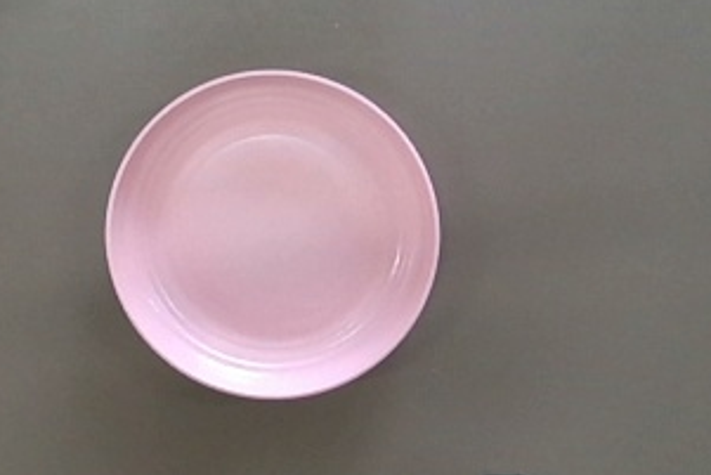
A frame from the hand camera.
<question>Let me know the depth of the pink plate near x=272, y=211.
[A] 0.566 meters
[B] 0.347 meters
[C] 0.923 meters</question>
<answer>A</answer>
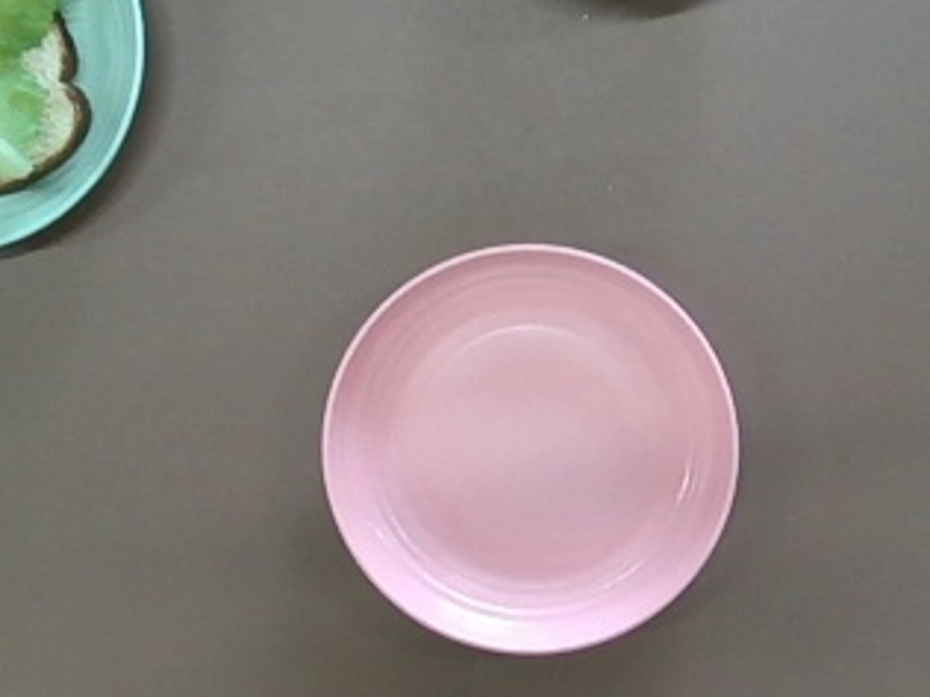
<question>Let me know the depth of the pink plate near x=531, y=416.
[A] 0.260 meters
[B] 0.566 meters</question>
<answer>B</answer>
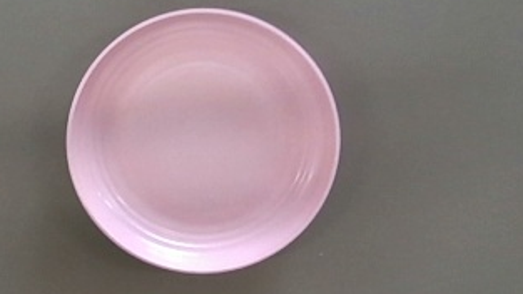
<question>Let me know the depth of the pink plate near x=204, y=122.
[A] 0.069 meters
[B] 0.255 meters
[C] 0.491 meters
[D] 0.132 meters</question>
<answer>C</answer>
